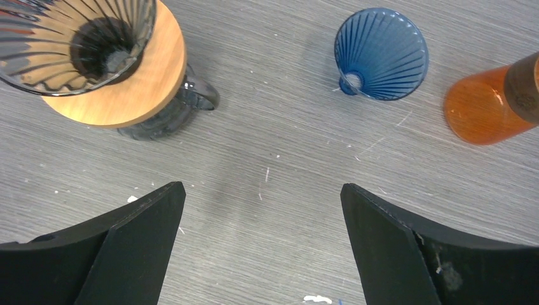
The distance from the fingertips to the orange carafe @ x=491, y=107 is 11 in.
